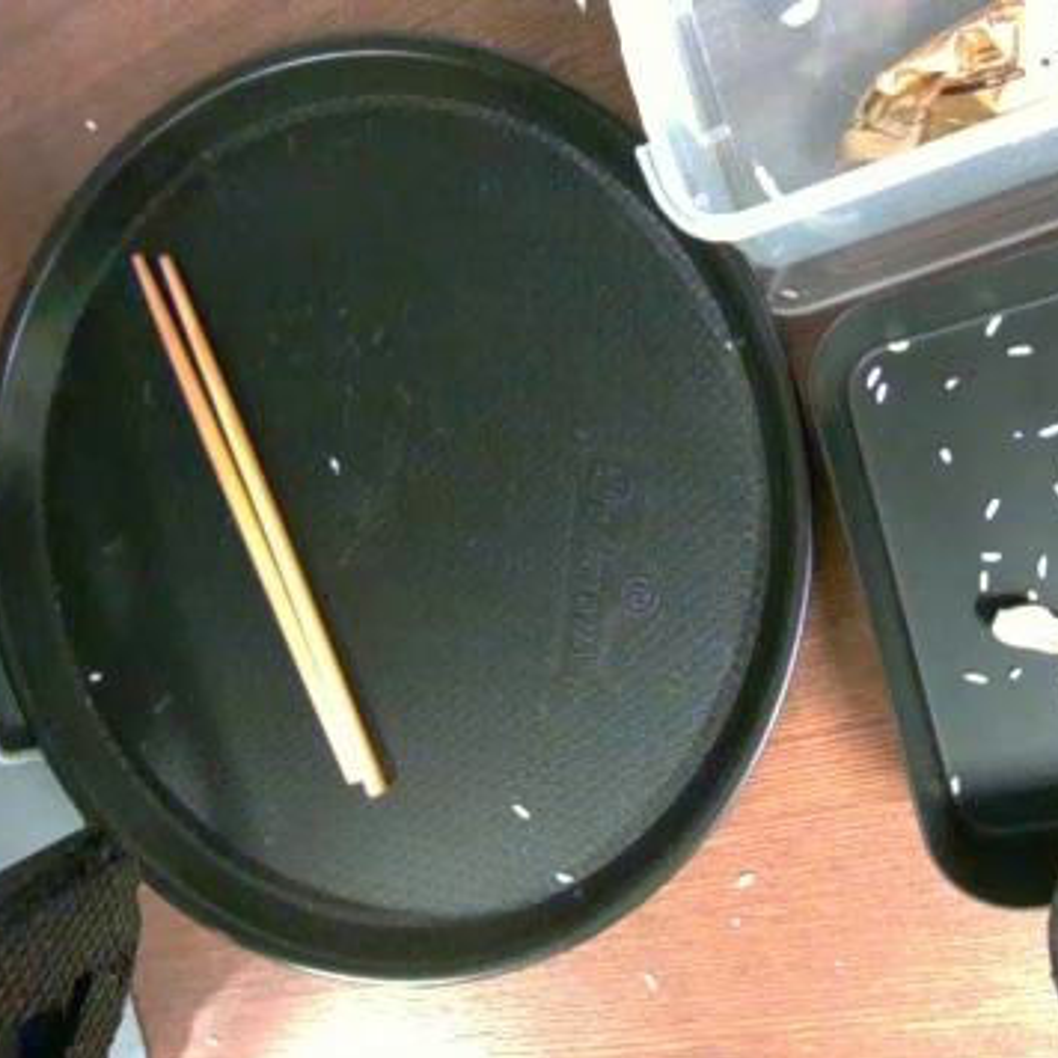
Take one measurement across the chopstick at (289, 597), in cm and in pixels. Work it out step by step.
True size ≈ 21.0 cm
Edges: (180, 331), (371, 796)
Apparent size = √((371 − 180)² + (796 − 331)²) = 503 px
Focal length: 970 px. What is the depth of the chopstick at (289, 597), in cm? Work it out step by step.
Distance = focal length × true size ÷ apparent size = 970 × 21.0 ÷ 503 = 40.5 cm
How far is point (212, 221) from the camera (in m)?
0.400
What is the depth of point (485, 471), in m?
0.368
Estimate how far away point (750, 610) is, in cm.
34.0
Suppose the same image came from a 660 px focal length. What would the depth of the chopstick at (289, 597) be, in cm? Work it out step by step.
Distance = focal length × true size ÷ apparent size = 660 × 21.0 ÷ 503 = 27.6 cm
